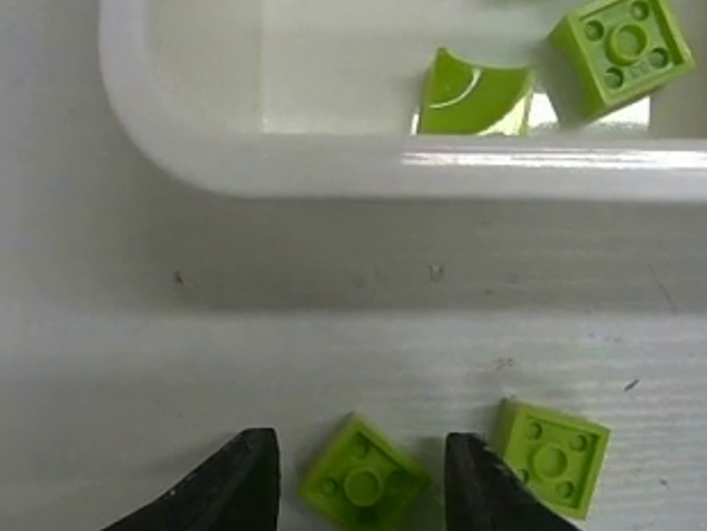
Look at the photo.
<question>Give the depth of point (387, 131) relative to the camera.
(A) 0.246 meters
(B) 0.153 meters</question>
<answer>(B) 0.153 meters</answer>
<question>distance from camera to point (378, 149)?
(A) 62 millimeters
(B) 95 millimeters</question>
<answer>(B) 95 millimeters</answer>
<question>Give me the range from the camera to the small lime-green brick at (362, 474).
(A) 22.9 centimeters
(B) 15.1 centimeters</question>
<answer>(B) 15.1 centimeters</answer>
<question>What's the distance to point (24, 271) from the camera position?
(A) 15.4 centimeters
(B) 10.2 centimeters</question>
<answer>(A) 15.4 centimeters</answer>
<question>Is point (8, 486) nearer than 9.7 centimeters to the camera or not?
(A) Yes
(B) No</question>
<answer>(B) No</answer>
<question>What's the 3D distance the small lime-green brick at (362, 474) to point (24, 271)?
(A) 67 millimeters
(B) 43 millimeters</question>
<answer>(A) 67 millimeters</answer>
